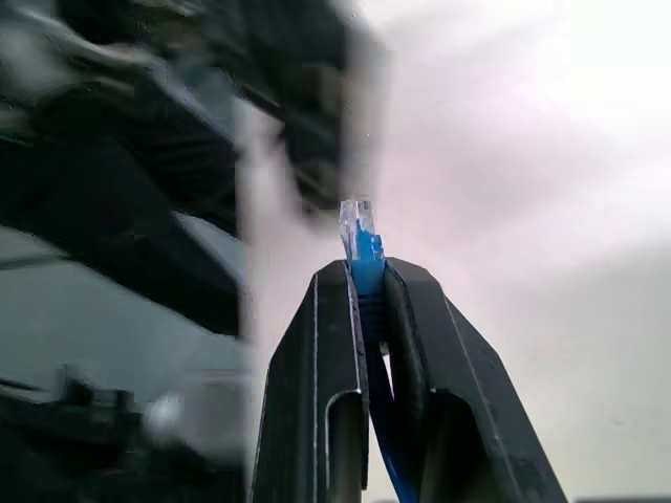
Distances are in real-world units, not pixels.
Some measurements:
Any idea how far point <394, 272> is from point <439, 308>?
1.5 cm
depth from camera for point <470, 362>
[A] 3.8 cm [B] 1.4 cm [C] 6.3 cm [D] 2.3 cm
C
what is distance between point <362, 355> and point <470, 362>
1.7 cm
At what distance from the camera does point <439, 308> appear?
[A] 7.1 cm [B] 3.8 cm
A
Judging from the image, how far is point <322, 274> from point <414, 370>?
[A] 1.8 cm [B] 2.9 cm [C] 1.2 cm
B
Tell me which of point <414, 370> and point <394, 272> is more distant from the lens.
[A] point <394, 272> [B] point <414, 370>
A
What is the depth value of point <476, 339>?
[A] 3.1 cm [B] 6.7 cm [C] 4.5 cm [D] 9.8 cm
B
